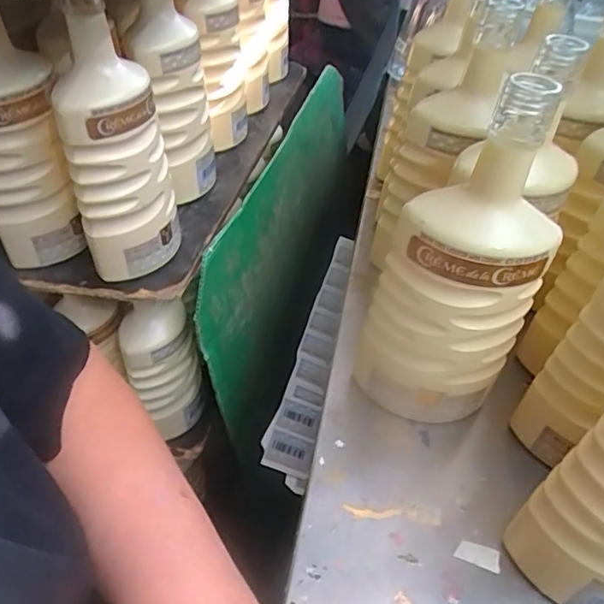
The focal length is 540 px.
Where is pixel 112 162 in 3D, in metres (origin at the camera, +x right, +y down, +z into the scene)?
(-0.149, -0.109, 0.419)

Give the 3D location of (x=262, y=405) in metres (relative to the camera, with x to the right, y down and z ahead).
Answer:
(-0.050, 0.131, 0.682)

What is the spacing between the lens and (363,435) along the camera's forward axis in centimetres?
41.8

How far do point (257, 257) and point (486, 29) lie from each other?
1.121 feet

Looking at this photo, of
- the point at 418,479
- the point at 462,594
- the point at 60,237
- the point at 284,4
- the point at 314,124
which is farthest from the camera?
the point at 314,124

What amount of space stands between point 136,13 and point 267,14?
0.797 ft

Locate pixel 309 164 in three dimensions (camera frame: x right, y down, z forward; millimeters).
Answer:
(10, -189, 740)

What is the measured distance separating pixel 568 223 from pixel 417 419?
0.204m

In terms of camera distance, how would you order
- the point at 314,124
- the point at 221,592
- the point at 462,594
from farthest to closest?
the point at 314,124, the point at 462,594, the point at 221,592

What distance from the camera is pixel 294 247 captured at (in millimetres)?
728

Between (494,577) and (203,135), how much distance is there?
1.486 ft

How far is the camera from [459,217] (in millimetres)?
317

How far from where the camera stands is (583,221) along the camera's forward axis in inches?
17.28

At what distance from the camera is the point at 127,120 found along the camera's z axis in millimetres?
404

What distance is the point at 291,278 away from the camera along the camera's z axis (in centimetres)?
72.1

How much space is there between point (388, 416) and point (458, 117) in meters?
0.239

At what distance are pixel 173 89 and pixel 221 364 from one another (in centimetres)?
28.7

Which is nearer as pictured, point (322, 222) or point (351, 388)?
point (351, 388)

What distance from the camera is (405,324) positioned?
37.9cm

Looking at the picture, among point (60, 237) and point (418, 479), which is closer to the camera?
point (418, 479)

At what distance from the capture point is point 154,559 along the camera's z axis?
24.5 cm

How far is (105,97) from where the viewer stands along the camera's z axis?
392 millimetres
